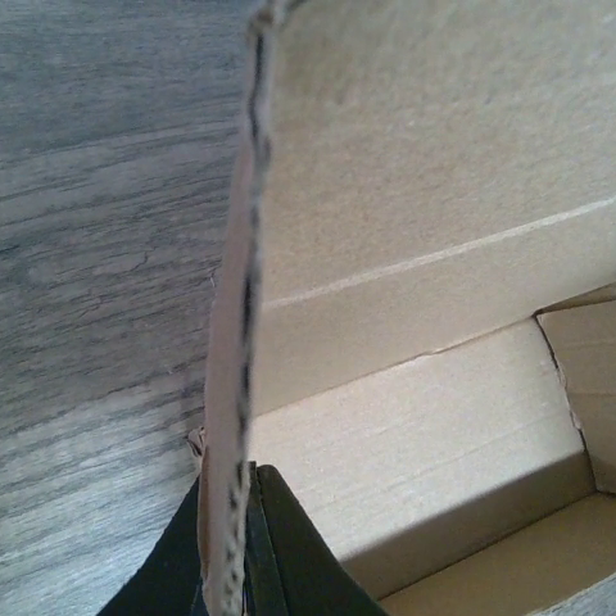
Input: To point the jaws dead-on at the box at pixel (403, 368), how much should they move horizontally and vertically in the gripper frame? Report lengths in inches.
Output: 3.0 to the right and 2.0 down
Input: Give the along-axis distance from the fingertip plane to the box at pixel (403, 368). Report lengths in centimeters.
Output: 12.8
